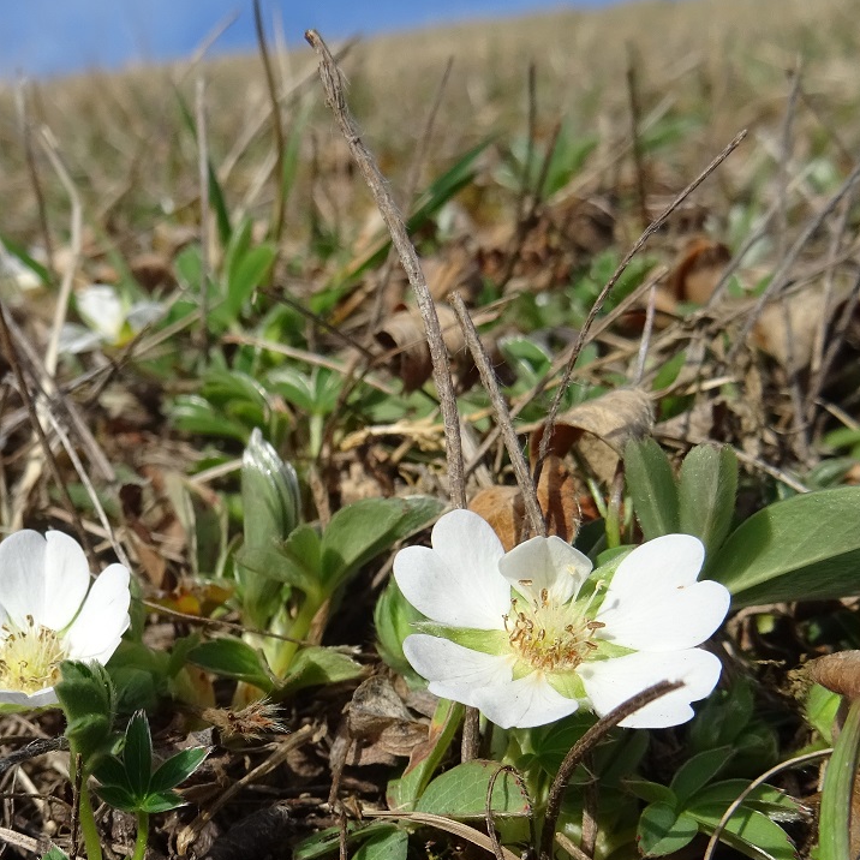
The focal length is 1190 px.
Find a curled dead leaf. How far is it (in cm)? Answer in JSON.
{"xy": [599, 430], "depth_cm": 8.8}
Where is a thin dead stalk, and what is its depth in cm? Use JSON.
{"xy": [408, 264], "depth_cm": 8.5}
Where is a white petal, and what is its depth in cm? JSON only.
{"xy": [648, 674], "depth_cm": 7.9}
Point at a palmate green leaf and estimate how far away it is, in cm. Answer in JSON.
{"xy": [858, 572], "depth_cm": 8.3}
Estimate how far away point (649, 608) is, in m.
0.082
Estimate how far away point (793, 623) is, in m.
0.098
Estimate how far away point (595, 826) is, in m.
0.081
